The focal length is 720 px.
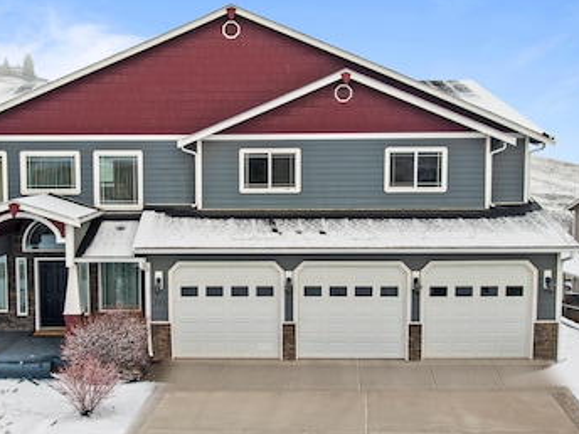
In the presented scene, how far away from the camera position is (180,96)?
1790 centimetres

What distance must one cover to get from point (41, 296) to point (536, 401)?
37.5ft

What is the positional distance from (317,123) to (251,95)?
2.21 meters

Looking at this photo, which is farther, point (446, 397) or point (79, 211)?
point (79, 211)

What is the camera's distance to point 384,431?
1196 cm

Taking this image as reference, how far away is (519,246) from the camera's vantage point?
51.5 ft

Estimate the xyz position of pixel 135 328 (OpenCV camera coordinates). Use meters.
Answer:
(-3.22, 2.34, 14.78)

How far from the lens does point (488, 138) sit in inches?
674

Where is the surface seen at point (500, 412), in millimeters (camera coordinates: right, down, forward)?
(3657, 3417, 12964)

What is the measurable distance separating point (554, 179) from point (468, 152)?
69553mm

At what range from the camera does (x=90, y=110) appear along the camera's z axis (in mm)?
17597

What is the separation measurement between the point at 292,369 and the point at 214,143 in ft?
18.2

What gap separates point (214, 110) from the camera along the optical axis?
59.2ft

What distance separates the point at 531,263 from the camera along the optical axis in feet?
52.4

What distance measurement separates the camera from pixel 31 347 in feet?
52.3

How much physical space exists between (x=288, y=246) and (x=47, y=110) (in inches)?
285

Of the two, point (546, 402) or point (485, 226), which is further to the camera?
point (485, 226)

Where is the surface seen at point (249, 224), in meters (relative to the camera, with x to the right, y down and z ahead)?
(-0.92, 0.17, 16.51)

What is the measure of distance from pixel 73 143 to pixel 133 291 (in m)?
4.02

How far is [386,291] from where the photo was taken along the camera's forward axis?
1597 centimetres
